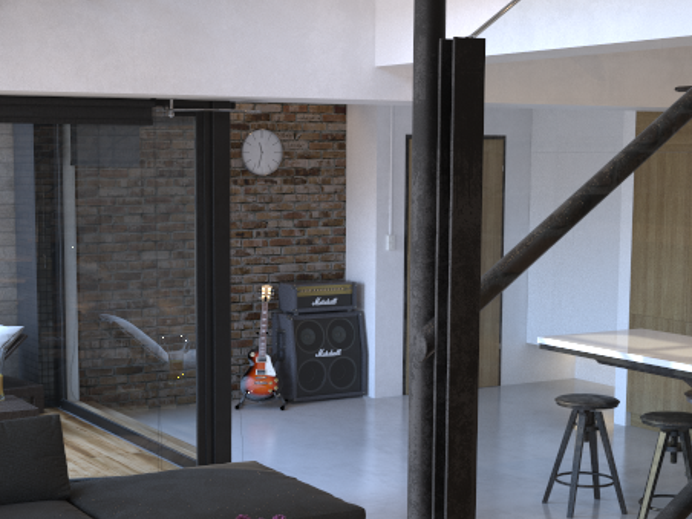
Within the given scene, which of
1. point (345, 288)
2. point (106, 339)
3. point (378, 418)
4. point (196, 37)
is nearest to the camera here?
point (196, 37)

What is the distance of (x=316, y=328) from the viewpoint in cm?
1084

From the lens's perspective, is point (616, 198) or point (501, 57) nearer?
point (501, 57)

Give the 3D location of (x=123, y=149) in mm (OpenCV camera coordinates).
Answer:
(-1170, -577, 7136)

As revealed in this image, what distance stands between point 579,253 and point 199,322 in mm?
6290

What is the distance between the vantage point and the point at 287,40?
6.82m

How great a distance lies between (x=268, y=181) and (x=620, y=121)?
9839 mm

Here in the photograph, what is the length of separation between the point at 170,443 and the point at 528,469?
6.40 metres

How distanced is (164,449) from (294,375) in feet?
11.2

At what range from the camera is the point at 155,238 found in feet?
23.7

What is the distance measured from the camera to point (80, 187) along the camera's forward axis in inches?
279

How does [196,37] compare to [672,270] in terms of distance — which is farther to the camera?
[196,37]

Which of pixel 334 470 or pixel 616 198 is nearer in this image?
pixel 616 198

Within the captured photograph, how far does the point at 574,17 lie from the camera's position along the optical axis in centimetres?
107

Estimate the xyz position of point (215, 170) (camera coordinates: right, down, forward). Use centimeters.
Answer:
(-70, -47, 722)

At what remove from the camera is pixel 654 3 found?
111 centimetres

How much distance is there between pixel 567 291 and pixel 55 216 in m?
6.24

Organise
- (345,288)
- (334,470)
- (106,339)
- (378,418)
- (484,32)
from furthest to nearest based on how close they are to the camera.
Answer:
(345,288) → (378,418) → (334,470) → (106,339) → (484,32)

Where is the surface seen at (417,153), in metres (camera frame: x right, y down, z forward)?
(0.05, -0.08, 1.05)

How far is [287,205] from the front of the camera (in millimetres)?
10989

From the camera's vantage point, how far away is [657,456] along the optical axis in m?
1.15

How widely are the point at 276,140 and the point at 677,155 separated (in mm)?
9792

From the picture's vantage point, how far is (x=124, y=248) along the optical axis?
7178 millimetres
